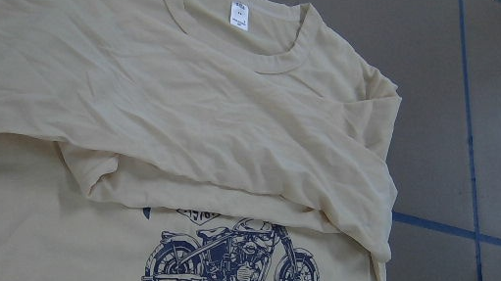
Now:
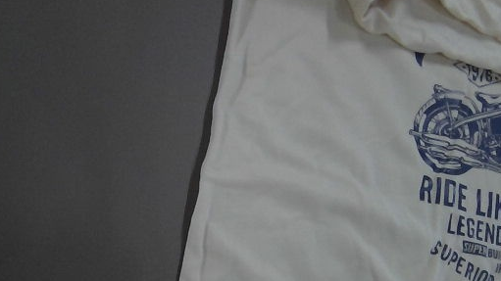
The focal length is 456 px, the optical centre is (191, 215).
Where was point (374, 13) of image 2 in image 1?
[99, 187]
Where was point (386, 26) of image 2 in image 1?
[111, 197]
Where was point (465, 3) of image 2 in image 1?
[181, 159]
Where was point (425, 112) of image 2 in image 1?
[154, 256]
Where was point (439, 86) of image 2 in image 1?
[166, 232]
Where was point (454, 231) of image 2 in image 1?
out of view
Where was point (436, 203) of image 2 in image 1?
out of view
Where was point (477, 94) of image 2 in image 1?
[198, 232]
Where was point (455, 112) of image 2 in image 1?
[180, 252]
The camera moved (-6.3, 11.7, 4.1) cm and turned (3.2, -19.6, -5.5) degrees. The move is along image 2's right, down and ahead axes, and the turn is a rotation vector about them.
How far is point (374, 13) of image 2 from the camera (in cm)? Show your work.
Match in image 1: (99, 187)
Lens distortion: small
Without the rotation = (99, 187) rotated by (-3.2, 19.6, 5.5) degrees = (258, 212)
Parallax in y = 212 - 13 = 199 px
Pixels from centre = 212 - 215 = -3 px
Depth = (focal length · move down - pixels from centre · move ahead) / parallax = (456 · 11.7 - (-3) · 4.1) / 199 = (5335.2 - (-12.3)) / 199 = 5347.5 / 199 = 26.9 cm
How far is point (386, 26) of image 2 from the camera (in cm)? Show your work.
Match in image 1: (111, 197)
Lens distortion: small
Without the rotation = (111, 197) rotated by (-3.2, 19.6, 5.5) degrees = (269, 223)
Parallax in y = 223 - 26 = 197 px
Pixels from centre = 223 - 215 = 8 px
Depth = (focal length · move down - pixels from centre · move ahead) / parallax = (456 · 11.7 - 8 · 4.1) / 197 = (5335.2 - 32.8) / 197 = 5302.4 / 197 = 26.9 cm
